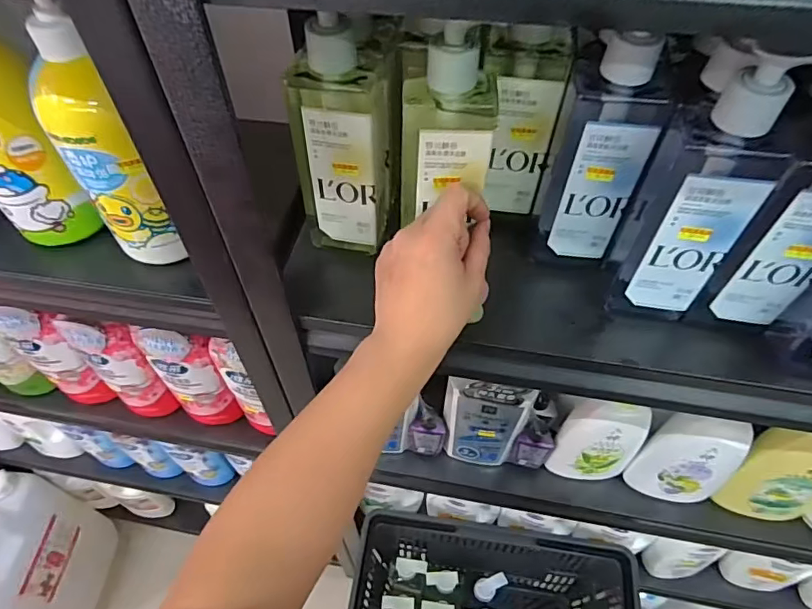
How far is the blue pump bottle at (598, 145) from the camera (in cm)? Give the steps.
Edge pixels: (638, 31), (577, 261)
Actual size ≈ 19.4 cm
Size in pixels = √((638 − 577)² + (261 − 31)²) = 238 px
Focal length ≈ 510 px
Depth = focal length × actual size ÷ size in pixels = 510 × 19.4 ÷ 238 = 41.6 cm
